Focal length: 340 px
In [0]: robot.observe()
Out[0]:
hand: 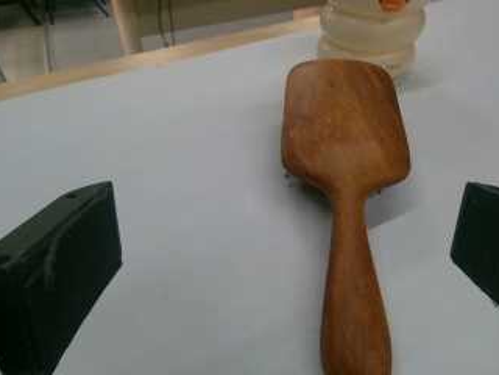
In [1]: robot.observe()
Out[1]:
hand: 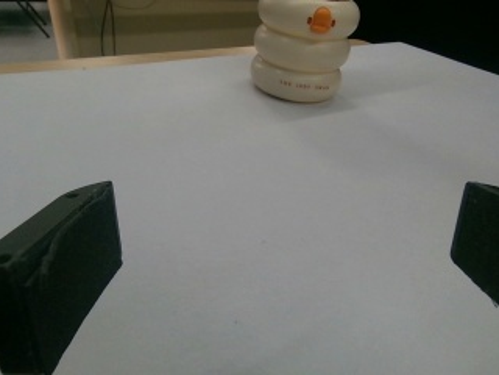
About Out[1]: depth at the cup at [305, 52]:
32.7 cm
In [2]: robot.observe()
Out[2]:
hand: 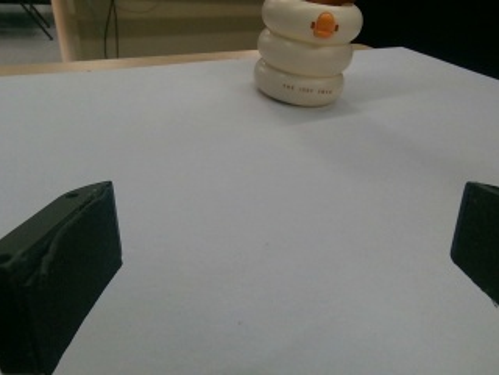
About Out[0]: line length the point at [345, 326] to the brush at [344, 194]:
7.4 cm
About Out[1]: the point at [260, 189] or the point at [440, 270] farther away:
the point at [260, 189]
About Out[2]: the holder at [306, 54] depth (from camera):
32.9 cm
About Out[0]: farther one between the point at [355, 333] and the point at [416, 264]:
the point at [416, 264]
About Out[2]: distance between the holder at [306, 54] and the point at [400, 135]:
12.4 cm
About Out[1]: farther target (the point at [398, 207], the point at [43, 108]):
the point at [43, 108]
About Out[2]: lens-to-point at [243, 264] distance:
18.2 cm
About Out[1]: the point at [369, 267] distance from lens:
18.8 cm
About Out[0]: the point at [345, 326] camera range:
14.8 cm
